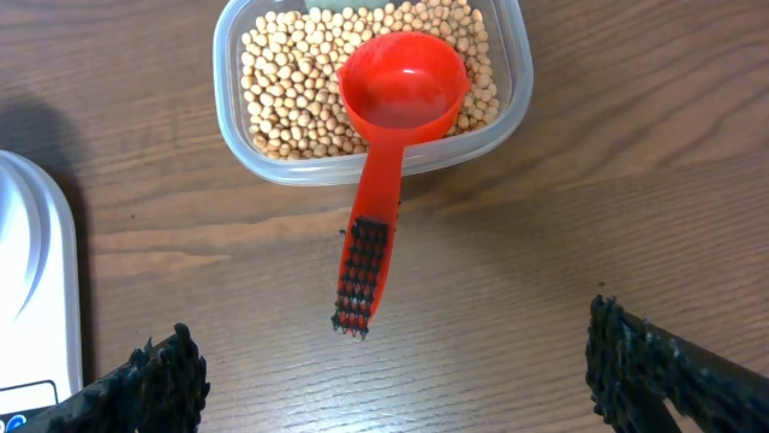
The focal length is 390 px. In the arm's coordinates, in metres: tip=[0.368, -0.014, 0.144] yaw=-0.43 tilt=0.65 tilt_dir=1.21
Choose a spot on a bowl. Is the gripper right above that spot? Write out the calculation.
Bowl: at (445, 152)
Spot straight below the gripper: (396, 324)
Error right in the image ≈ 0.027 m
Error up in the image ≈ 0.084 m
Image right, in the arm's axes = (cos(yaw), sin(yaw)) = (cos(-0.43), sin(-0.43)) = (0.909, -0.417)
Image up, in the arm's axes = (-sin(yaw), cos(yaw)) = (0.417, 0.909)
Move = error right × image right + error up × image up = 0.027 × (0.909, -0.417) + 0.084 × (0.417, 0.909) = (0.060, 0.065) m
Target = tip + move = (0.368, -0.014) + (0.060, 0.065) = (0.428, 0.051) m
Length of the move = √(0.060² + 0.065²) = 0.088 m
Lined up (within 0.02 m)? 0.088 ≥ 0.02, so no
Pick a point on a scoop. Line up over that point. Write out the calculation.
Scoop: at (404, 83)
Spot straight below the gripper: (396, 324)
Error right in the image ≈ 0.008 m
Error up in the image ≈ 0.132 m
Image right, in the arm's axes = (cos(yaw), sin(yaw)) = (cos(-0.43), sin(-0.43)) = (0.909, -0.417)
Image up, in the arm's axes = (-sin(yaw), cos(yaw)) = (0.417, 0.909)
Move = error right × image right + error up × image up = 0.008 × (0.909, -0.417) + 0.132 × (0.417, 0.909) = (0.062, 0.117) m
Target = tip + move = (0.368, -0.014) + (0.062, 0.117) = (0.430, 0.103) m
Length of the move = √(0.062² + 0.117²) = 0.132 m
Lined up before the move (within 0.02 m)? 0.132 ≥ 0.02, so no
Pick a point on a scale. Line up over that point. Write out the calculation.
Scale: at (41, 361)
Spot straight below the gripper: (396, 324)
Error right in the image ≈ -0.214 m
Error up in the image ≈ -0.022 m
Image right, in the arm's axes = (cos(yaw), sin(yaw)) = (cos(-0.43), sin(-0.43)) = (0.909, -0.417)
Image up, in the arm's axes = (-sin(yaw), cos(yaw)) = (0.417, 0.909)
Move = error right × image right + error up × image up = -0.214 × (0.909, -0.417) + (-0.022) × (0.417, 0.909) = (-0.204, 0.069) m
Target = tip + move = (0.368, -0.014) + (-0.204, 0.069) = (0.164, 0.055) m
Length of the move = √((-0.204)² + 0.069²) = 0.215 m
Lined up before the move (within 0.02 m)? 0.215 ≥ 0.02, so no
